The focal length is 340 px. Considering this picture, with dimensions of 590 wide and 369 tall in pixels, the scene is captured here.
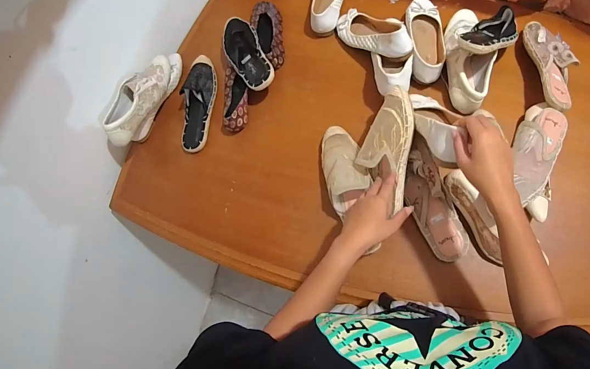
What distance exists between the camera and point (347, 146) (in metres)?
0.605

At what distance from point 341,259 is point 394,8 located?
61.4 cm

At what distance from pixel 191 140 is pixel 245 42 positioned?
24.5cm

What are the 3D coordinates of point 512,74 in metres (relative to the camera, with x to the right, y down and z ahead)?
(0.476, -0.235, 0.606)

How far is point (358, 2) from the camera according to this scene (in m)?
0.745

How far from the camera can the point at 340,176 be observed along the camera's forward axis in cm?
56.4

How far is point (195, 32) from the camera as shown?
0.867 m

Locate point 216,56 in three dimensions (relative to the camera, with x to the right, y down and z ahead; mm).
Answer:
(-212, -313, 806)

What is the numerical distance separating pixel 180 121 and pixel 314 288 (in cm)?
53.8

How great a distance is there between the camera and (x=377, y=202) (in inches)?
18.60

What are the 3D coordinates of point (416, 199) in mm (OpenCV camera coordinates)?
(207, 29, 559)

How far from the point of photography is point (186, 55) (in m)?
0.833

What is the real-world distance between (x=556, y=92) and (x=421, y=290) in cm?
44.5

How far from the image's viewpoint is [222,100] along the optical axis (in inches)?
29.74

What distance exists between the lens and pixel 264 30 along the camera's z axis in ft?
2.470

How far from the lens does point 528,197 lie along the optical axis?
0.434 m

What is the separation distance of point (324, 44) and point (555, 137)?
544 millimetres
